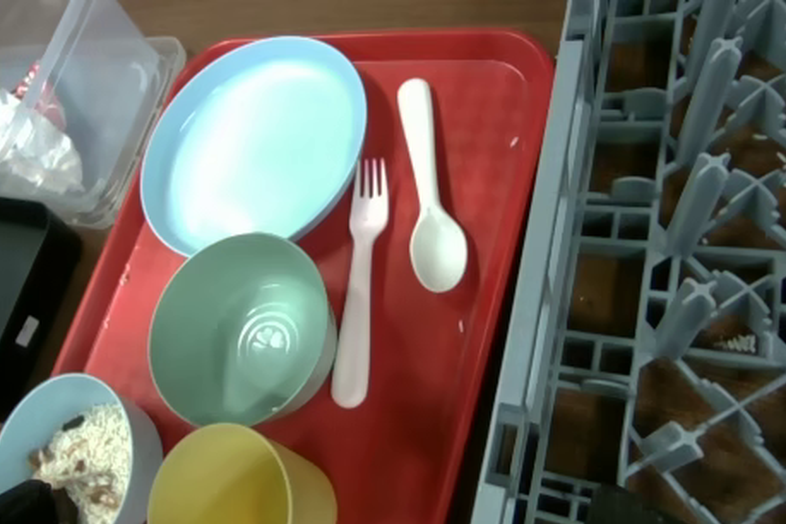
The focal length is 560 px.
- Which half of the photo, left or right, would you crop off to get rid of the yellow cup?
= left
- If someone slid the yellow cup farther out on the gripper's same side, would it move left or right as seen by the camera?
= left
